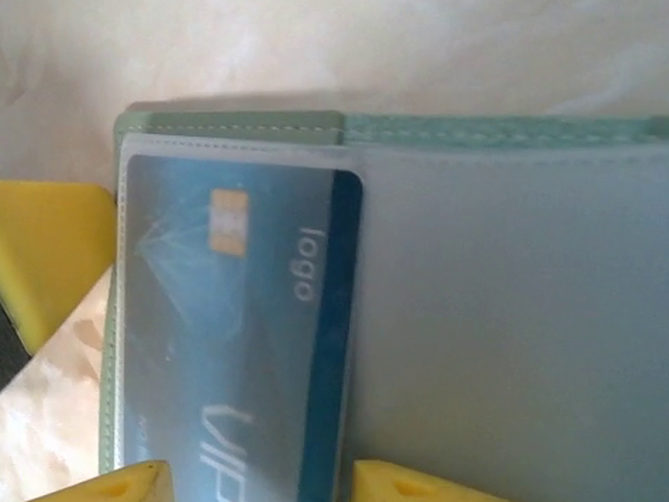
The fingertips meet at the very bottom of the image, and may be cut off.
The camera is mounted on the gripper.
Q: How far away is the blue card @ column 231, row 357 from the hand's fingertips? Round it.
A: 3 cm
